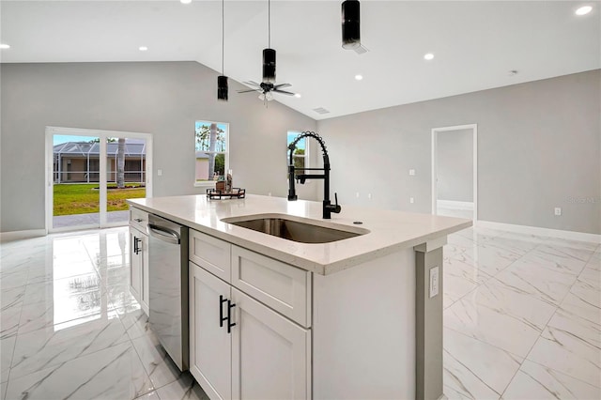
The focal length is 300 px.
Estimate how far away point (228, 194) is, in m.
2.698
